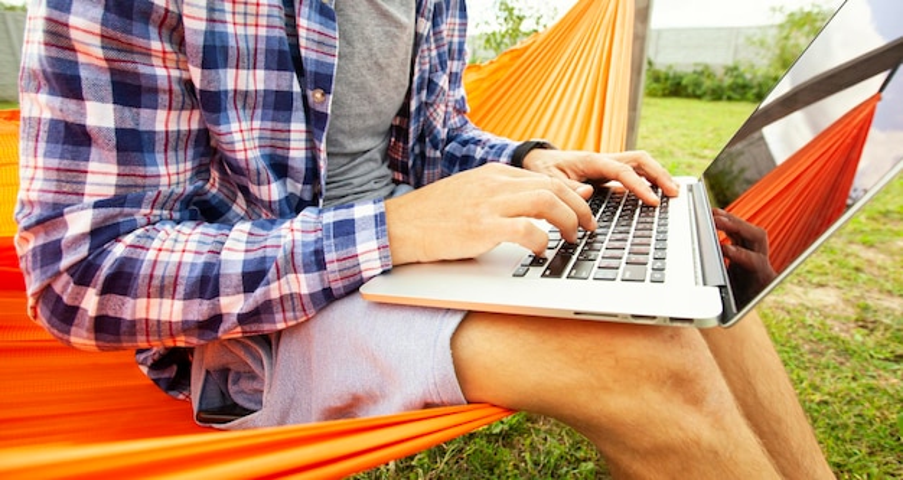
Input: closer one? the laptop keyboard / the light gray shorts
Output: From the camera's viewpoint, the closer of the laptop keyboard and the light gray shorts is the light gray shorts.
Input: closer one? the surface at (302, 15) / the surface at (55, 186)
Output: From the camera's viewpoint, the closer of the surface at (302, 15) and the surface at (55, 186) is the surface at (55, 186).
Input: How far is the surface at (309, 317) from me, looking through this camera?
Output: The surface at (309, 317) has a depth from the camera of 0.429 meters.
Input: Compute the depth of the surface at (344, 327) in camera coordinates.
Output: From the lens, the surface at (344, 327) is about 0.418 meters away.
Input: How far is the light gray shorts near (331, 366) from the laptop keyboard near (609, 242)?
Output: distance from the light gray shorts near (331, 366) to the laptop keyboard near (609, 242) is roughly 0.234 meters
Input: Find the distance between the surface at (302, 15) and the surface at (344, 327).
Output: The surface at (302, 15) and the surface at (344, 327) sit about 0.241 meters from each other.
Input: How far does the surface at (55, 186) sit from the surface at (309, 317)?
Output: From the surface at (309, 317) to the surface at (55, 186) it is 0.175 meters.
